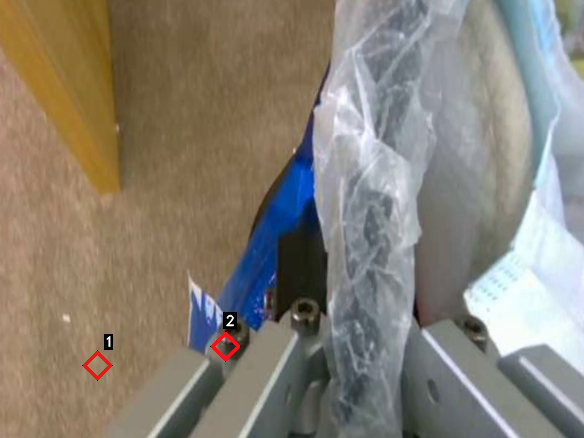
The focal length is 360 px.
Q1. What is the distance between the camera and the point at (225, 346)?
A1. 9.6 centimetres.

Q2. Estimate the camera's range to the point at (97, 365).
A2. 37.1 centimetres.

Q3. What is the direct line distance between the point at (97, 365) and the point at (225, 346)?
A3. 34.5 centimetres.

